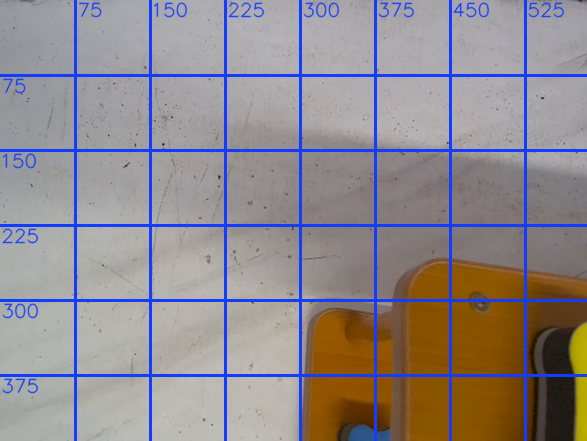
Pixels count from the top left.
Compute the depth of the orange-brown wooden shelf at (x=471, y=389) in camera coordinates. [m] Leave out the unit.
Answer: 0.173
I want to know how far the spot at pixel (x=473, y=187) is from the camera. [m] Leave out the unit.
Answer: 0.380
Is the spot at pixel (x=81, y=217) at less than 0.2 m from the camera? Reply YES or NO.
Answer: NO
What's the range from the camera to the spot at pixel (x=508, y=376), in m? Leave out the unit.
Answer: 0.179
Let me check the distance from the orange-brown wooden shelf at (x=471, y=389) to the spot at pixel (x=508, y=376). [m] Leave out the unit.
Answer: 0.016
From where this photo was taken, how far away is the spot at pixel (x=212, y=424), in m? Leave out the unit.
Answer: 0.276
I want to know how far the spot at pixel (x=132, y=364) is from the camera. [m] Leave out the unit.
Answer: 0.276
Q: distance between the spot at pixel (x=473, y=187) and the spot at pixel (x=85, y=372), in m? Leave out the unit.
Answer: 0.325
